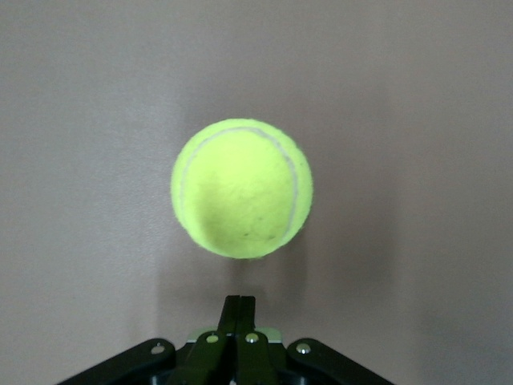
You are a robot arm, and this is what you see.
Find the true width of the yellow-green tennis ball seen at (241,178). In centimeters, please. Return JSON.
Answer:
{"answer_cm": 6.4}
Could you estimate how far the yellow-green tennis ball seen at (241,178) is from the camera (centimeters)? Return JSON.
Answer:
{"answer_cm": 12.8}
